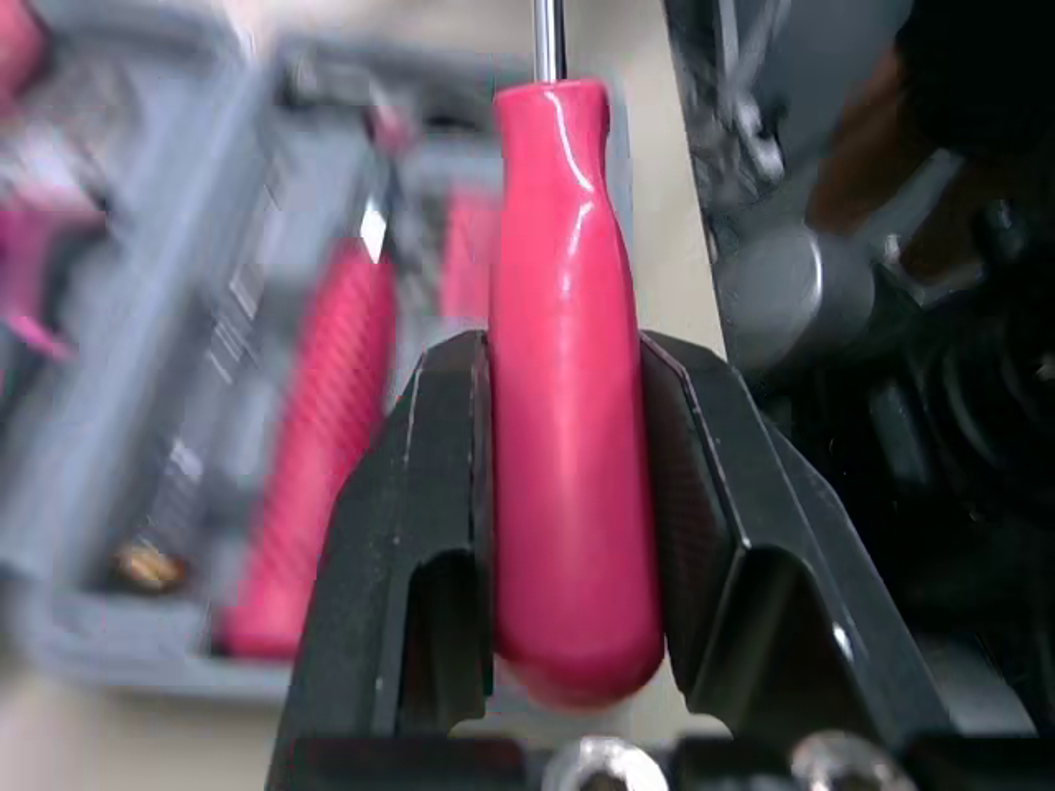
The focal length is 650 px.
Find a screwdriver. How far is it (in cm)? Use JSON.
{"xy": [577, 585], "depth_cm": 6.8}
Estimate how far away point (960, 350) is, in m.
0.293
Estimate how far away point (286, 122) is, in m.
0.221
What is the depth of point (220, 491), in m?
0.152
